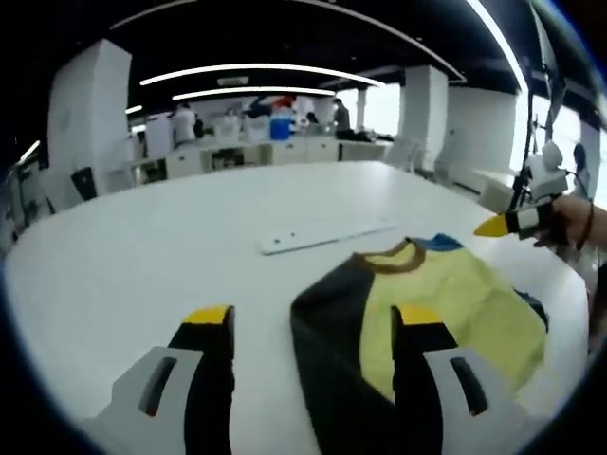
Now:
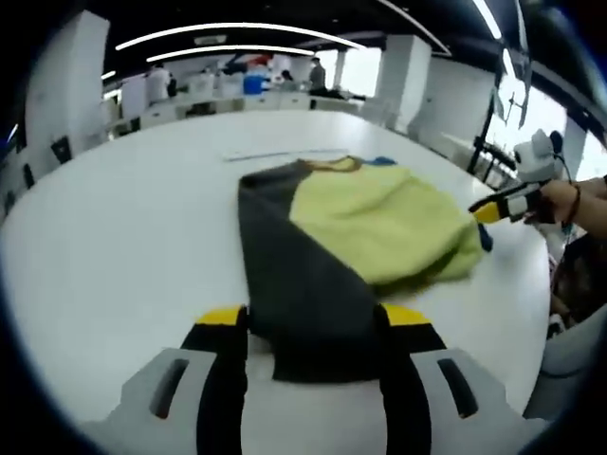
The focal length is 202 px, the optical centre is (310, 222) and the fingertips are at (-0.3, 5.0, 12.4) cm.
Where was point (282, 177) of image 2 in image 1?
[343, 293]
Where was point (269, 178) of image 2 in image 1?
[328, 296]
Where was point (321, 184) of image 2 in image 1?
[388, 298]
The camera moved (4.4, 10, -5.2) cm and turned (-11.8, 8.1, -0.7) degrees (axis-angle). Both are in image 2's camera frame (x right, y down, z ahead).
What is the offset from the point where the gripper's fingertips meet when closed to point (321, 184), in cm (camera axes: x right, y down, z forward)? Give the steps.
In image 1: (388, 298)
Lens distortion: too large to triangulate
Estimated depth: about 28.8 cm
Right of the camera: about 1.6 cm
Down from the camera: about -5.6 cm
From the fingertips = (right, down, depth) - fingertips = (1.6, -5.6, 28.8) - (-0.3, 5.0, 12.4) = (1.9, -10.6, 16.4) cm
Is that point where the fingertips would close? no
